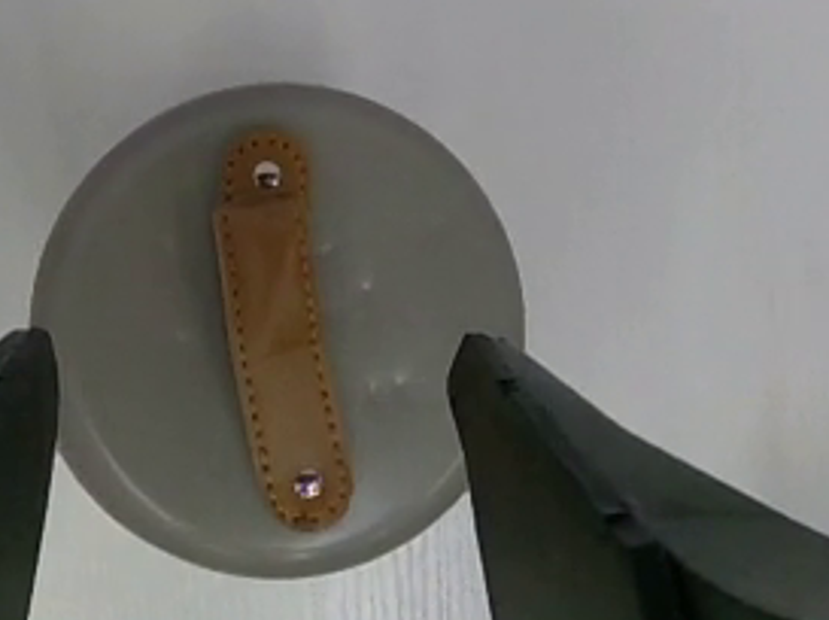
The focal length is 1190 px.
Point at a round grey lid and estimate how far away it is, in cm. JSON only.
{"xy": [408, 241], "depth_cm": 25.3}
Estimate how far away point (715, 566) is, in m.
0.078
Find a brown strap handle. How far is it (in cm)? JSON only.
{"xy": [271, 317], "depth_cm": 23.9}
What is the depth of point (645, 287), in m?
0.420
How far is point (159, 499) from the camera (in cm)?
24.6
